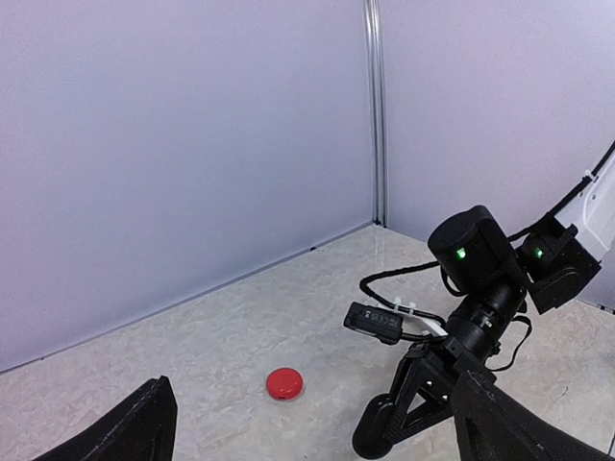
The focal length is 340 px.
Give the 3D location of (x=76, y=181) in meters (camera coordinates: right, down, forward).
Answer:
(-0.395, -0.084, 0.481)

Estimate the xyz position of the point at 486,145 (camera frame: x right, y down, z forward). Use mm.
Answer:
(394, -190, 665)

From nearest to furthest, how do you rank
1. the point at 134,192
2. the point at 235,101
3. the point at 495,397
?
the point at 495,397, the point at 134,192, the point at 235,101

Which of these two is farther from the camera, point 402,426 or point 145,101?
point 145,101

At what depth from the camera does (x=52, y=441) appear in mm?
309

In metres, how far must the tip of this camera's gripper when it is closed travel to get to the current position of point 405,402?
0.212

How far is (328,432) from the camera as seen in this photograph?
1.163 ft

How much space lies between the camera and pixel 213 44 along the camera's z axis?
0.562 m

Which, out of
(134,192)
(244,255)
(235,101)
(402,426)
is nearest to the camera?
(402,426)

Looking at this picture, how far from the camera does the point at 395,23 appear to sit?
734mm

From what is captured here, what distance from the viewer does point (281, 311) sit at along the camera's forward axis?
0.592 metres

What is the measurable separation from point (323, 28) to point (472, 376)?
802mm

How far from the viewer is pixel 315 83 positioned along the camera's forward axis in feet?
2.399

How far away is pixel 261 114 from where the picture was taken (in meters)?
0.672

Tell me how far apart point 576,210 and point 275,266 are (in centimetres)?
59.8

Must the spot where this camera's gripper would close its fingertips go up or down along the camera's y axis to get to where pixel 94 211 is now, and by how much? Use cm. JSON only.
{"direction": "up", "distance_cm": 8.5}

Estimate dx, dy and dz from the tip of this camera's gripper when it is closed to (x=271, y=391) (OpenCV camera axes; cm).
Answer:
(-4.9, 15.8, 31.3)

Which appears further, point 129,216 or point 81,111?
point 129,216

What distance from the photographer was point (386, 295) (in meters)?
0.611

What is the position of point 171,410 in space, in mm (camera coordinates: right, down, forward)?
(-45, 58, 94)

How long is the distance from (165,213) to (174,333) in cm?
22.3

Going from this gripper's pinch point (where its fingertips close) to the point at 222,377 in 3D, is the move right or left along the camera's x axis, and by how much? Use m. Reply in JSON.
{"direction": "left", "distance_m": 0.125}

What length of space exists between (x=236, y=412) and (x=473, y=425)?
0.382 meters

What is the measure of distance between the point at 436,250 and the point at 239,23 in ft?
1.866

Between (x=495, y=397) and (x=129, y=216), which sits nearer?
(x=495, y=397)

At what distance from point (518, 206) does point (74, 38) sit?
91.7cm

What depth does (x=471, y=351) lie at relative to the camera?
0.888 feet
